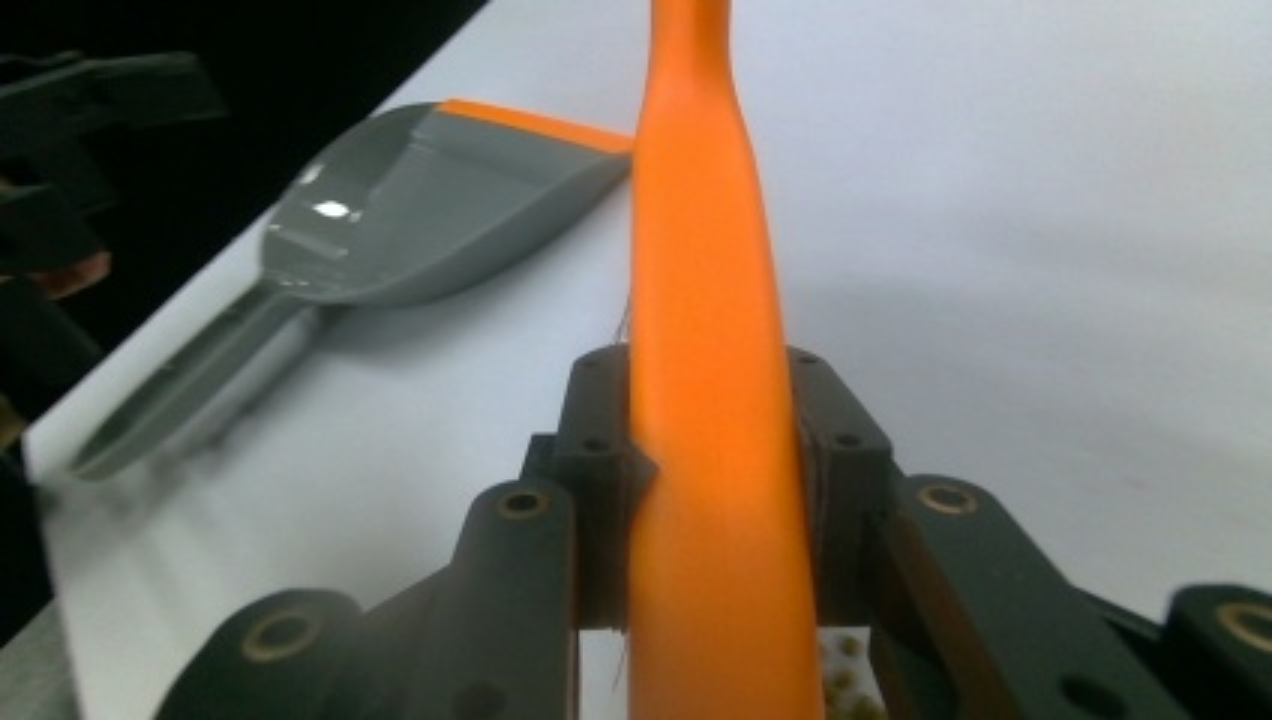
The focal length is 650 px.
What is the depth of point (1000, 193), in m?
0.197
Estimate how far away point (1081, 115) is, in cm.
20.1
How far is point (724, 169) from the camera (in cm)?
8.9
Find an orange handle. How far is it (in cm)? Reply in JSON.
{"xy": [721, 619], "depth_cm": 7.1}
